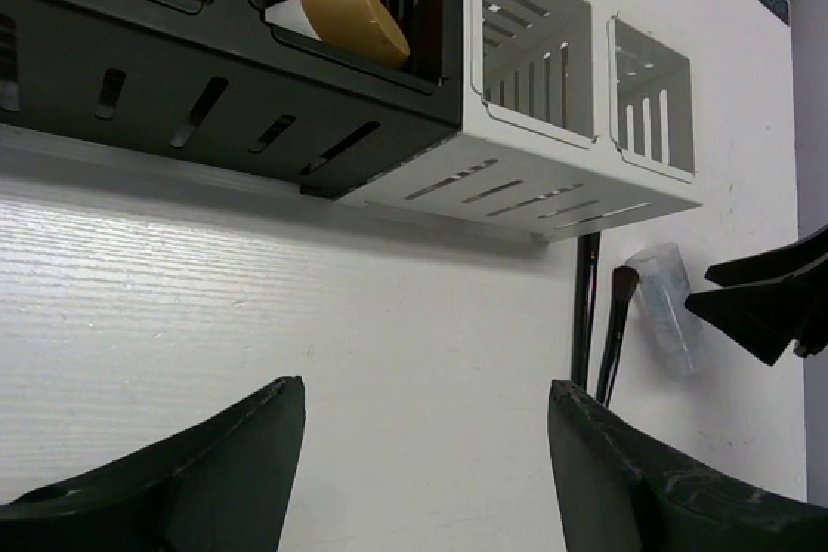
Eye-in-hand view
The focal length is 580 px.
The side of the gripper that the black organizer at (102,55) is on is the left.
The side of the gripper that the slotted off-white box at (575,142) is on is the right.
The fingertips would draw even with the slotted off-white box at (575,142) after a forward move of 16.9 centimetres.
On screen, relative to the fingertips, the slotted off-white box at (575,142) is higher.
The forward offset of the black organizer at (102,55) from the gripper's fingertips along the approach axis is 10.5 centimetres.
